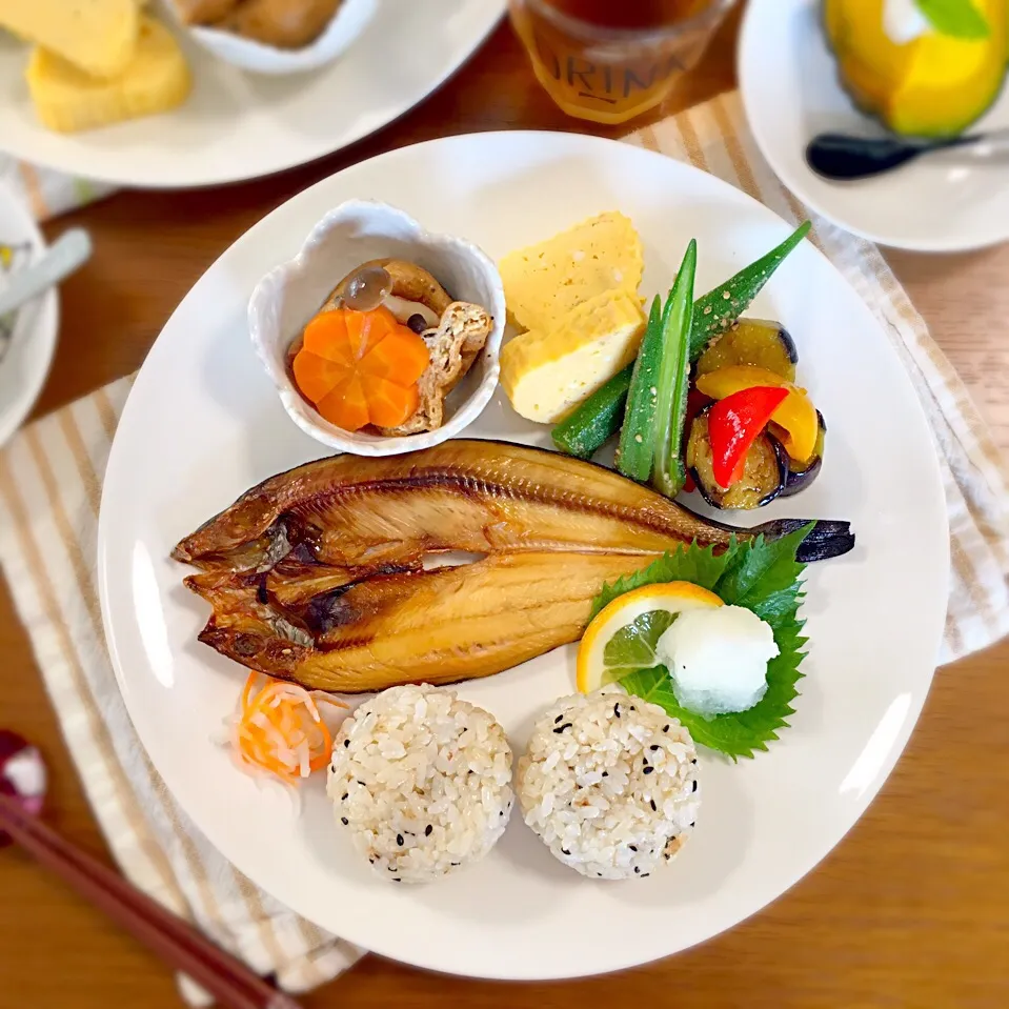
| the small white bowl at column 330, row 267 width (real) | 0.079 m |
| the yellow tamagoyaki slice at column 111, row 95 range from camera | 0.408 m |
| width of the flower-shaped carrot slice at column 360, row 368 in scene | 0.039 m |
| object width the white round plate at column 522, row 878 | 0.276 m |
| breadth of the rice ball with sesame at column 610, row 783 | 0.059 m |
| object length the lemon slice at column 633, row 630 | 0.048 m |
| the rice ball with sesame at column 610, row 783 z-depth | 0.381 m |
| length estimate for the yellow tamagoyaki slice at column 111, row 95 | 0.052 m |
